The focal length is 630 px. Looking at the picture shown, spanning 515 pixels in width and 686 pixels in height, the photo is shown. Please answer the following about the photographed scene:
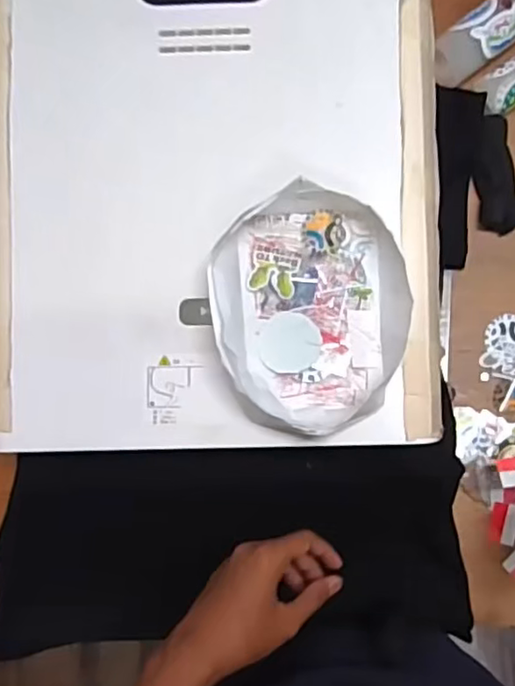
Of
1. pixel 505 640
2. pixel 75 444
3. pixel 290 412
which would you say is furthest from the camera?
pixel 505 640

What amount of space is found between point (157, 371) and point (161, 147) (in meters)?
0.207

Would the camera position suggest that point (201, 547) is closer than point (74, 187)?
No

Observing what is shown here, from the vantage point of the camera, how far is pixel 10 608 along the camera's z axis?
685 millimetres

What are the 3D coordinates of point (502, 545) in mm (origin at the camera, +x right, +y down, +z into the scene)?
(273, 226, 663)

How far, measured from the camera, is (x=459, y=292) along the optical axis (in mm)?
709

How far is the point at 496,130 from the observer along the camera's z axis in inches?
27.80

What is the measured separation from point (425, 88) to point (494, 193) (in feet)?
0.559

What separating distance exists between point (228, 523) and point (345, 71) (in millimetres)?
472

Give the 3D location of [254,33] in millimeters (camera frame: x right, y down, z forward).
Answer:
(0, -278, 604)

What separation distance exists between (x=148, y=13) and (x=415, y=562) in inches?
24.03

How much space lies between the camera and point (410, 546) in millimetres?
674

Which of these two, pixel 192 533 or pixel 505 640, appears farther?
pixel 505 640

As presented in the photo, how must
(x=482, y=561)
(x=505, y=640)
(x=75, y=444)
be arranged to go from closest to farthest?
1. (x=75, y=444)
2. (x=482, y=561)
3. (x=505, y=640)

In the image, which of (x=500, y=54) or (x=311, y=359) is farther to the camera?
(x=500, y=54)

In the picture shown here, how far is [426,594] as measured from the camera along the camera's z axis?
664mm

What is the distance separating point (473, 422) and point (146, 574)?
1.300ft

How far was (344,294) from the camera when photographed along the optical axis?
0.548 metres

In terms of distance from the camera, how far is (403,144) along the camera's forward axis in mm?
570

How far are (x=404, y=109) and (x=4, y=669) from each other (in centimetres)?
148.5

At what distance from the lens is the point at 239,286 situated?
1.816ft

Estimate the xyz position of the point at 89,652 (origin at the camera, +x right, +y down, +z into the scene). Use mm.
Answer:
(-394, 729, 1467)

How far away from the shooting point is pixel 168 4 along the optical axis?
2.047ft
